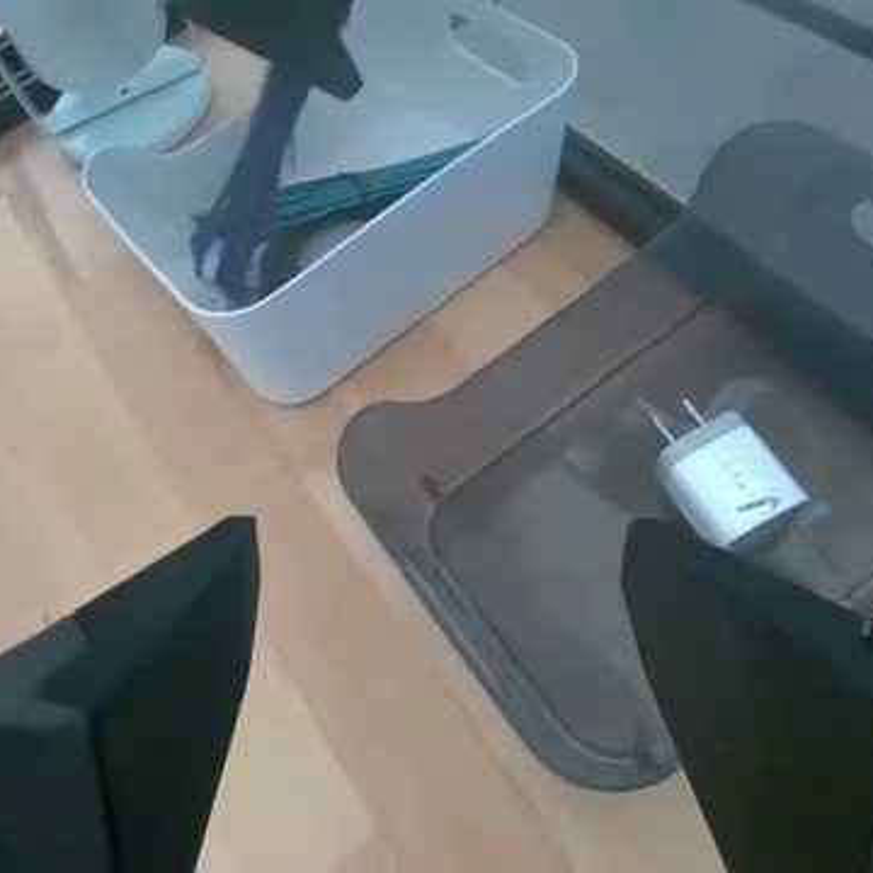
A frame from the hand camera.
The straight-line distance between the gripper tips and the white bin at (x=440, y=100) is 0.378m.
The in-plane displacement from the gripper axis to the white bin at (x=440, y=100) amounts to 0.030m to the right and 0.075m up.
